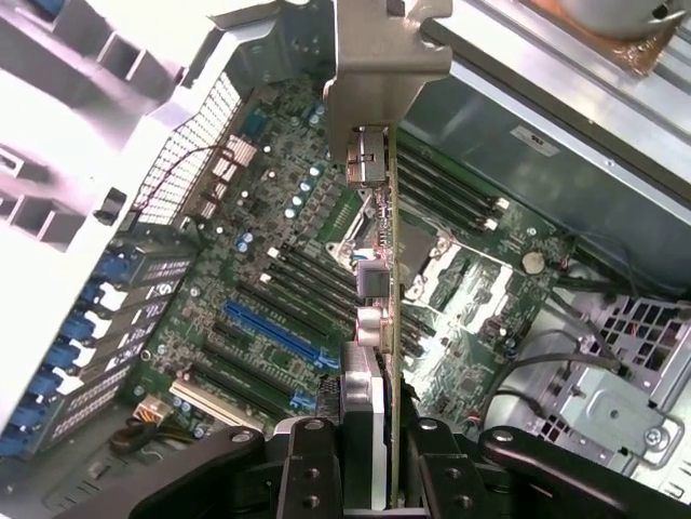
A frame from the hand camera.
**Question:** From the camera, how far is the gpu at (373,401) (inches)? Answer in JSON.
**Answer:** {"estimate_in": 4}

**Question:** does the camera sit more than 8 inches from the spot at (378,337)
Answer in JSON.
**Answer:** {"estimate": false}

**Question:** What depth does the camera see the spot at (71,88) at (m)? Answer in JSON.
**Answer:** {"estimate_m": 0.36}

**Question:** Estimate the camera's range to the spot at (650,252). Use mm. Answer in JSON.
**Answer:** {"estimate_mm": 313}

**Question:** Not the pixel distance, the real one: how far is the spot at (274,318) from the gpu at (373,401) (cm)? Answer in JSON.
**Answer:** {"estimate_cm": 27}

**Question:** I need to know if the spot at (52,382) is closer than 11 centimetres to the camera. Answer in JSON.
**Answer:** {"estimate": false}

